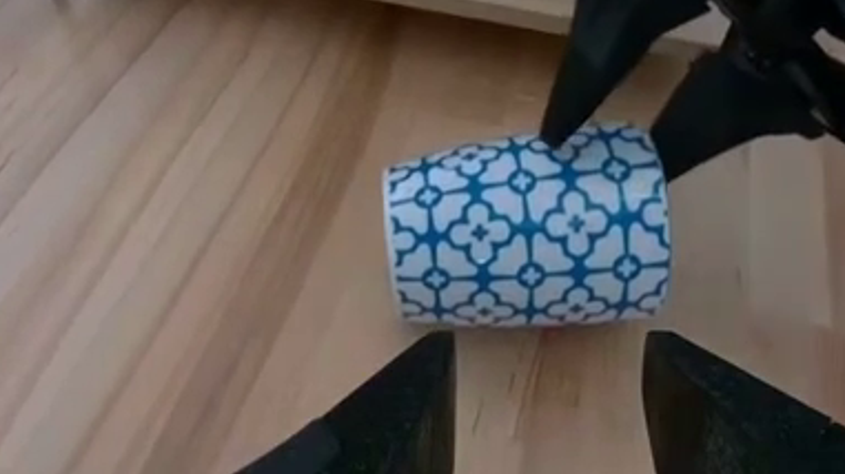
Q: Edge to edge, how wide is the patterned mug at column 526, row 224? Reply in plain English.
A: Looks like 0.072 m.
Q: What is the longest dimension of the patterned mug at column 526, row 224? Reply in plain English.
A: I make the patterned mug at column 526, row 224 about 0.104 m.
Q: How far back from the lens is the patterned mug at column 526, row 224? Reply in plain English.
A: It's roughly 0.264 m from the lens.
